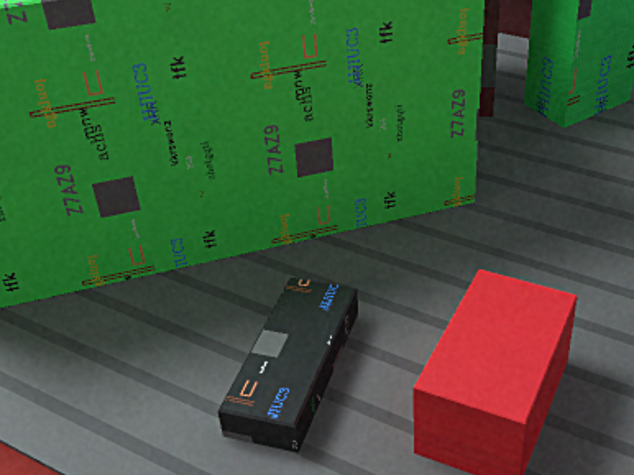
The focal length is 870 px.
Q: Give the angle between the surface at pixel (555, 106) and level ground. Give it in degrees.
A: 90
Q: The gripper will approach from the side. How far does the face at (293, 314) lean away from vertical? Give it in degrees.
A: 90
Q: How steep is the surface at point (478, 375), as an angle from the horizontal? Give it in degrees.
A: 0
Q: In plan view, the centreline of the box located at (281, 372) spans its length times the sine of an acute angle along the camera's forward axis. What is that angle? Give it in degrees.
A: 71
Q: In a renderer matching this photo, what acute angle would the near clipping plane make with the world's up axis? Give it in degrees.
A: 38
